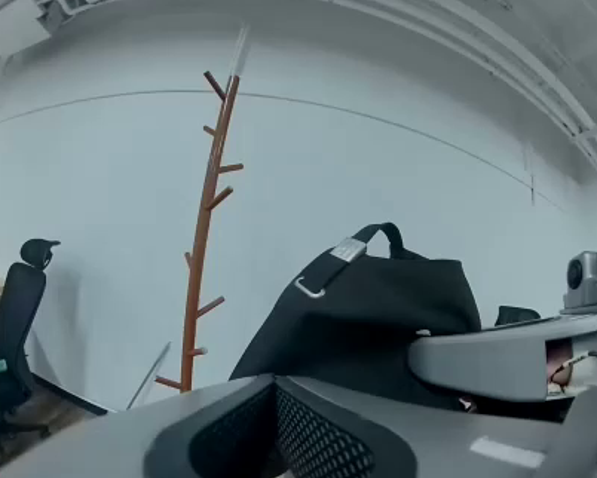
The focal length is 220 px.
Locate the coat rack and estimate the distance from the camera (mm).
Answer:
(202, 250), 542 mm

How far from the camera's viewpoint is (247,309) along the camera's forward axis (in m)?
1.094

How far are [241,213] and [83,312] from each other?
1.173m

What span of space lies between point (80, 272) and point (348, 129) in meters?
1.833

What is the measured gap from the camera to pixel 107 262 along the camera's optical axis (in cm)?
103.2

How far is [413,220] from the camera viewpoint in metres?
1.257

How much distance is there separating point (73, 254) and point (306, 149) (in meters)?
1.562

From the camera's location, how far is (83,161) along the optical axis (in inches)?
42.57

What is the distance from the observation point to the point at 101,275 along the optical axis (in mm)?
1017

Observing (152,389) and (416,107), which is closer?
(152,389)

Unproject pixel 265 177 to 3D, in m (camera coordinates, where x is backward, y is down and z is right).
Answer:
(-1.191, -0.335, -0.175)

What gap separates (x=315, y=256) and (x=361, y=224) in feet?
1.006

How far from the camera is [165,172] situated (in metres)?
1.137

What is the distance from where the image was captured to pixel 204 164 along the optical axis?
116.7 cm

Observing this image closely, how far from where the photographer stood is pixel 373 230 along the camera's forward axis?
16.9 centimetres

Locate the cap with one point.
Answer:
(380,308)

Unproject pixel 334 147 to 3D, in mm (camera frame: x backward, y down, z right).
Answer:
(-1255, -521, 210)

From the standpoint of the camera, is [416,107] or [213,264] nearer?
[213,264]

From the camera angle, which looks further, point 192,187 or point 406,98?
point 406,98
